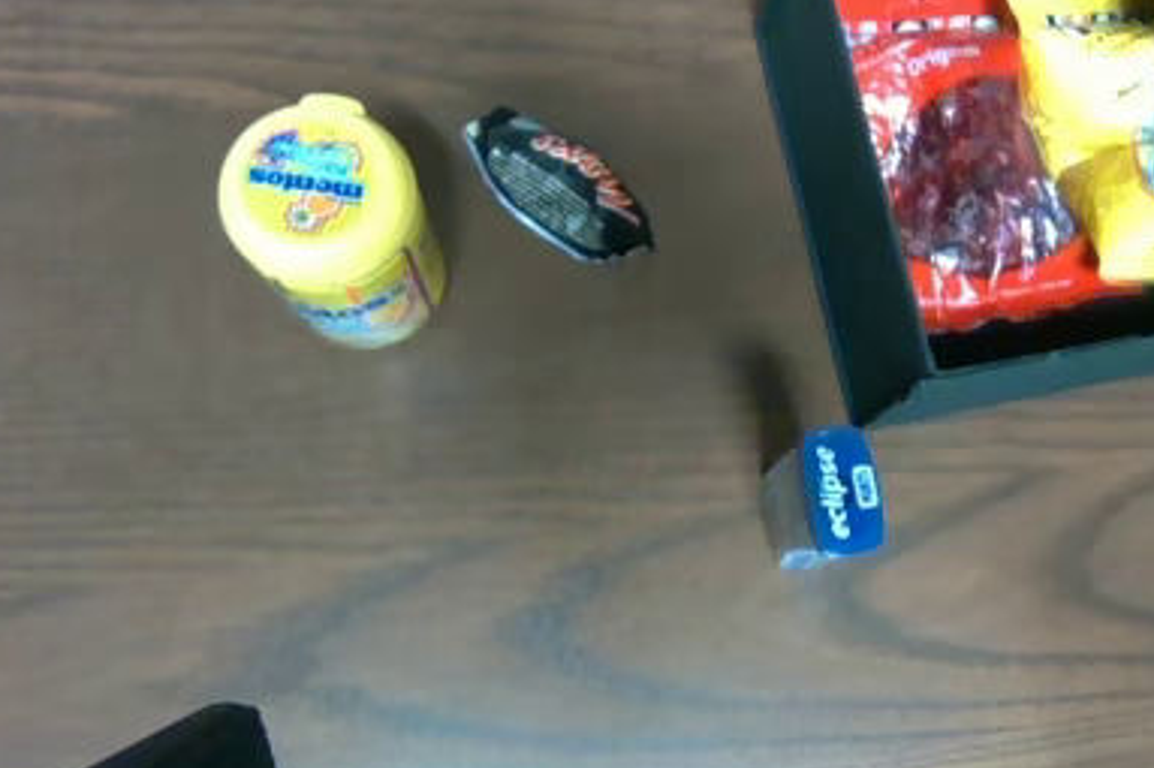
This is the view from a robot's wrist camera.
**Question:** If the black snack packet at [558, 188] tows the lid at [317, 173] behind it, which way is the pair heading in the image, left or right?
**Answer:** right

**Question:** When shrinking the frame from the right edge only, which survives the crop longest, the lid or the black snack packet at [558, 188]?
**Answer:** the lid

